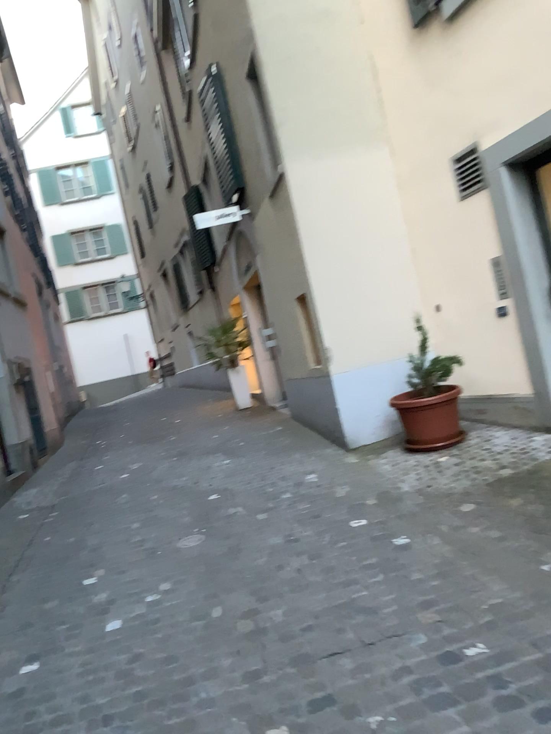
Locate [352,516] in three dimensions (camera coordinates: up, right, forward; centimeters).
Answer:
(-100, 50, 389)

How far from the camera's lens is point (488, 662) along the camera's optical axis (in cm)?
219

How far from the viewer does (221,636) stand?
2723mm

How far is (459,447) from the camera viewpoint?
15.6 ft

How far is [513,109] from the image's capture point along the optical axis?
4348mm

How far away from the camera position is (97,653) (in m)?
2.78

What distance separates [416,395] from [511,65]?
252 cm

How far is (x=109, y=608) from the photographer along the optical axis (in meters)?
3.25

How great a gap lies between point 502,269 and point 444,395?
1.08 metres

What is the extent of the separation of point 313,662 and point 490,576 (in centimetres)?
94

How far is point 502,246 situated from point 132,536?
3.46m

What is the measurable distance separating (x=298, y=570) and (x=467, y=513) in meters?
1.07

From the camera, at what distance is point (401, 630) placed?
2482mm

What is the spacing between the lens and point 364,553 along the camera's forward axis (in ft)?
10.8

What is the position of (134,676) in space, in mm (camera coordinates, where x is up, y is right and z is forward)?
(-1318, -577, 2531)

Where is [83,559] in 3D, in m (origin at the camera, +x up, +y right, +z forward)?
(-1.34, -1.28, 4.09)

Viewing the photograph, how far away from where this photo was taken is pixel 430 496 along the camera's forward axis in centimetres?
396
